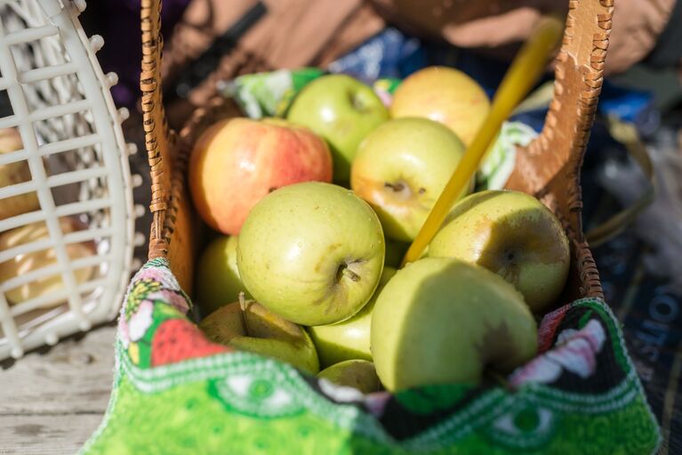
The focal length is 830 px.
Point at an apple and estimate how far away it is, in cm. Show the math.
Location: (449, 325)
Edge pixels: (371, 330), (533, 318)
Apparent span = sqrt((533 - 371)^2 + (330 - 318)^2) = 162 px
True span: about 7.0 cm
Distance = focal length * true span / apparent span = 830 * 7.0 / 162 = 35.9 cm
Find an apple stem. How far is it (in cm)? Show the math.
Location: (244, 311)
Edge pixels: (241, 291), (246, 334)
Apparent span = sqrt((246 - 241)^2 + (334 - 291)^2) = 43 px
True span: about 2.2 cm
Distance = focal length * true span / apparent span = 830 * 2.2 / 43 = 42.5 cm
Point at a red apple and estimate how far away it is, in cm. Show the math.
Location: (252, 166)
Edge pixels: (191, 191), (319, 138)
Apparent span = sqrt((319 - 191)^2 + (191 - 138)^2) = 139 px
True span: about 8.0 cm
Distance = focal length * true span / apparent span = 830 * 8.0 / 139 = 47.8 cm
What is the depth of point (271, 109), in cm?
60.4
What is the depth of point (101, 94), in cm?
43.3
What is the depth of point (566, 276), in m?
0.437
